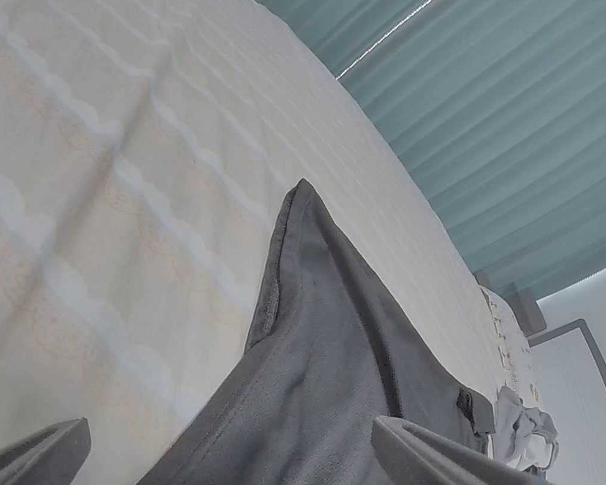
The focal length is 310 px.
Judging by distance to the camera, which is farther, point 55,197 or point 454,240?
point 454,240

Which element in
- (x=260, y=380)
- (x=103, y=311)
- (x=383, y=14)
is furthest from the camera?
(x=383, y=14)

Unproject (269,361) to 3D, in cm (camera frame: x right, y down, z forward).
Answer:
(-1.8, 6.9, 17.1)

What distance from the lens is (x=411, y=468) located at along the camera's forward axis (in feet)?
0.228

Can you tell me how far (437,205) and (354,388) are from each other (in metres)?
1.637

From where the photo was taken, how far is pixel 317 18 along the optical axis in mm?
1345

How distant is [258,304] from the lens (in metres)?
0.191

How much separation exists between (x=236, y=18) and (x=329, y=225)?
22.59 inches

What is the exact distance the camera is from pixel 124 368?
4.31 inches

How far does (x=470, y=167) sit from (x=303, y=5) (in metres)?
1.132

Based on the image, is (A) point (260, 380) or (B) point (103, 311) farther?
(A) point (260, 380)

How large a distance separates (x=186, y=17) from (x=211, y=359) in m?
0.457

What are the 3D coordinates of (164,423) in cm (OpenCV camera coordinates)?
(-5.8, 8.0, 11.2)

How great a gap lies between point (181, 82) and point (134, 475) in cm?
30.0

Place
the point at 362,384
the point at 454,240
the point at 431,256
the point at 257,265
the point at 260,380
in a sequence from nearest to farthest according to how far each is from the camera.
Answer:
the point at 260,380, the point at 257,265, the point at 362,384, the point at 431,256, the point at 454,240

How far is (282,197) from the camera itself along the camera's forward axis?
0.938 feet

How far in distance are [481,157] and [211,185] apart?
1673mm

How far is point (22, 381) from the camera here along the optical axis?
74mm

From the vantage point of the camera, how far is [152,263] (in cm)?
14.7

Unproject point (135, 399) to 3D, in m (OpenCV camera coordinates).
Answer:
(-0.069, 0.067, 0.107)

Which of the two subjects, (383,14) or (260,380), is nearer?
(260,380)

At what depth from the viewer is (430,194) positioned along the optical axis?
5.435 feet

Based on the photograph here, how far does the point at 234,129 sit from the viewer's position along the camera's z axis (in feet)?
0.932
